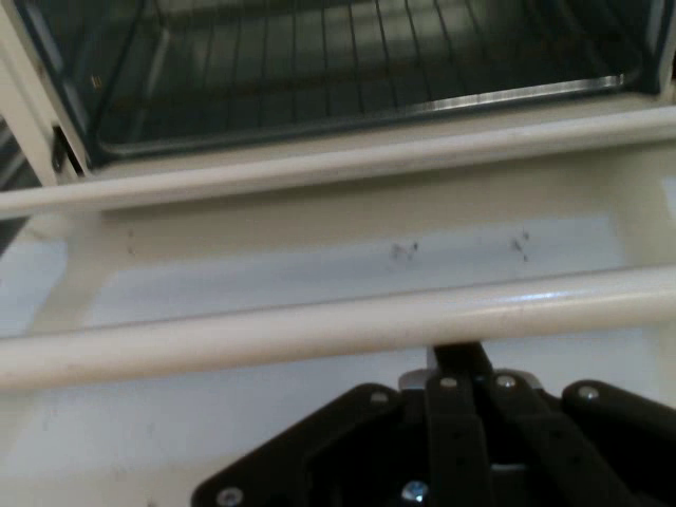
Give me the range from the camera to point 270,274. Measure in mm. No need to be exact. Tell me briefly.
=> 418 millimetres, roughly.
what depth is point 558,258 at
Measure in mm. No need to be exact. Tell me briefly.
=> About 385 millimetres from the camera.
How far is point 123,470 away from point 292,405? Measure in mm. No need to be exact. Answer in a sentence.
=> That's roughly 92 millimetres.
